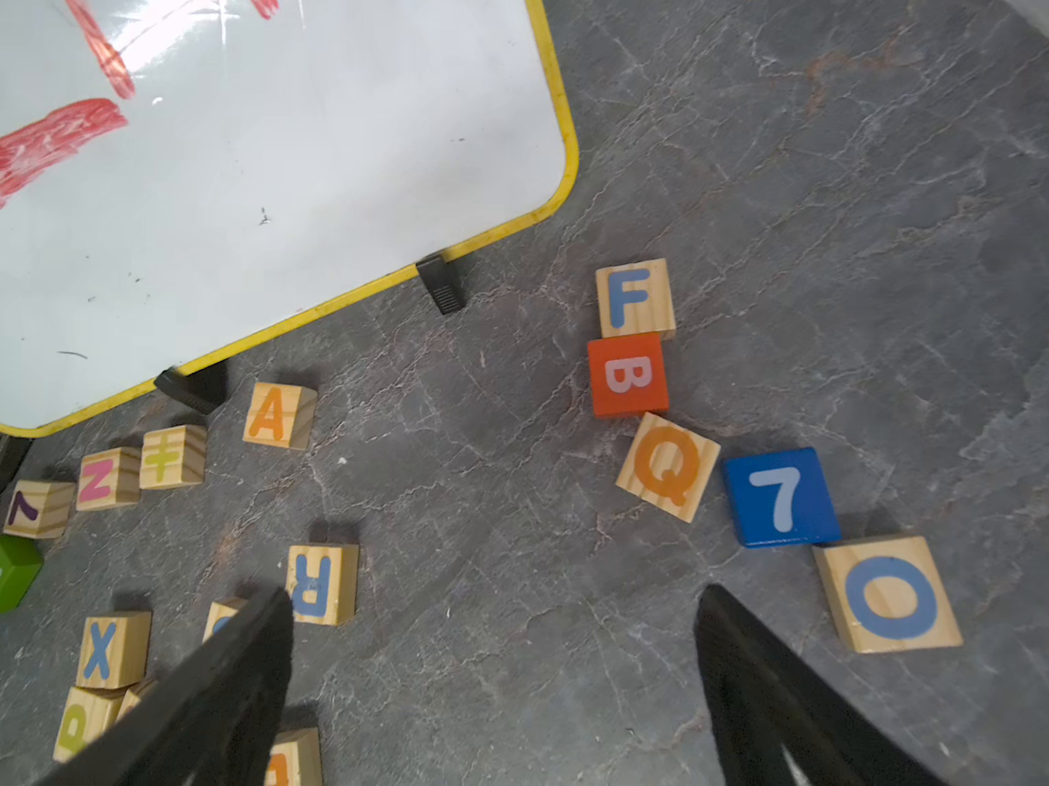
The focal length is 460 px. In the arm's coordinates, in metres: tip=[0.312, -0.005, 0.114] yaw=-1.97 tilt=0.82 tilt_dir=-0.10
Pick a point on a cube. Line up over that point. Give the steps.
Cube: pixel (8, 567)
Going straight down, the gripper lands at: (572, 572)
Offset right in the picture ~ -0.325 m
Offset up in the picture ~ -0.010 m
Picture right, in the arm's axes = (cos(yaw), sin(yaw)) = (cos(-1.97), sin(-1.97)) = (-0.389, -0.921)
Picture up, in the arm's axes = (-sin(yaw), cos(yaw)) = (0.921, -0.389)
Move = offset right * picture right + offset up * picture up = -0.325 * (-0.389, -0.921) + (-0.010) * (0.921, -0.389) = (0.117, 0.303) m
New position = tip + move = (0.312, -0.005) + (0.117, 0.303) = (0.429, 0.298) m
Distance to move = sqrt(0.117**2 + 0.303**2) = 0.325 m
Lined up before moving (within 0.02 m)? 0.325 >= 0.02, so no
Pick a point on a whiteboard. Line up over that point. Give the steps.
Whiteboard: pixel (301, 136)
Going straight down, the gripper lands at: (572, 572)
Offset right in the picture ~ -0.095 m
Offset up in the picture ~ 0.161 m
Picture right, in the arm's axes = (cos(yaw), sin(yaw)) = (cos(-1.97), sin(-1.97)) = (-0.389, -0.921)
Picture up, in the arm's axes = (-sin(yaw), cos(yaw)) = (0.921, -0.389)
Move = offset right * picture right + offset up * picture up = -0.095 * (-0.389, -0.921) + 0.161 * (0.921, -0.389) = (0.185, 0.025) m
New position = tip + move = (0.312, -0.005) + (0.185, 0.025) = (0.497, 0.020) m
Distance to move = sqrt(0.185**2 + 0.025**2) = 0.187 m
Lined up before moving (within 0.02 m)? 0.187 >= 0.02, so no
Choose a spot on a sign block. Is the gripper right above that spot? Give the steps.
Sign block: pixel (781, 504)
Going straight down, the gripper lands at: (572, 572)
Offset right in the picture ~ 0.077 m
Offset up in the picture ~ 0.026 m
Picture right, in the arm's axes = (cos(yaw), sin(yaw)) = (cos(-1.97), sin(-1.97)) = (-0.389, -0.921)
Picture up, in the arm's axes = (-sin(yaw), cos(yaw)) = (0.921, -0.389)
Move = offset right * picture right + offset up * picture up = 0.077 * (-0.389, -0.921) + 0.026 * (0.921, -0.389) = (-0.006, -0.081) m
New position = tip + move = (0.312, -0.005) + (-0.006, -0.081) = (0.306, -0.086) m
Distance to move = sqrt((-0.006)**2 + (-0.081)**2) = 0.081 m
Lined up (within 0.02 m)? 0.081 >= 0.02, so no
